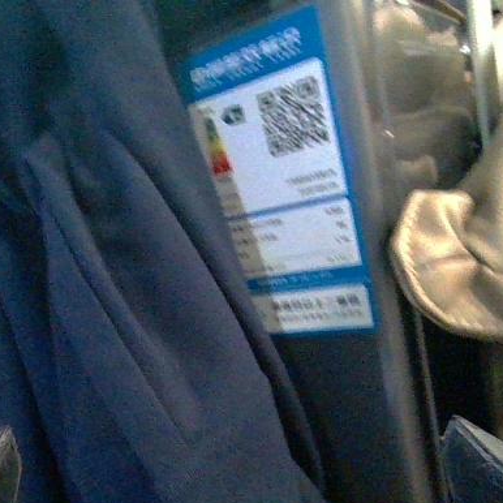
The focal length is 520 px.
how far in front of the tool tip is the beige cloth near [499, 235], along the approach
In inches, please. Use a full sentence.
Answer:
The gripper's remaining advance to be level with the beige cloth near [499, 235] is 4.5in.
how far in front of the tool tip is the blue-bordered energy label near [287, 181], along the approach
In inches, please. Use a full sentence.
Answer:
The gripper's remaining advance to be level with the blue-bordered energy label near [287, 181] is 5.8in.
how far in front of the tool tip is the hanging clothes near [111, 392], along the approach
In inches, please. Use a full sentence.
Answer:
The gripper's remaining advance to be level with the hanging clothes near [111, 392] is 1.9in.
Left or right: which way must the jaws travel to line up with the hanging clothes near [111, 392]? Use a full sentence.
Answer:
Relative to the end effector, the hanging clothes near [111, 392] falls on the left.
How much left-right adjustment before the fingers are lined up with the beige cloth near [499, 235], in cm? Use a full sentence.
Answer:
The lateral move that lines the hand up with the beige cloth near [499, 235] is 11.7cm right.
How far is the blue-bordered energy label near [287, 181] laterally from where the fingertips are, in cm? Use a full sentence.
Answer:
Seen from the wrist camera, the blue-bordered energy label near [287, 181] is offset from the fingertips by 4.0cm right.
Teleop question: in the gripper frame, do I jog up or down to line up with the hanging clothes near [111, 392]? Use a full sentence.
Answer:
To aim directly at the hanging clothes near [111, 392], the end effector must shift, in its own frame, down.
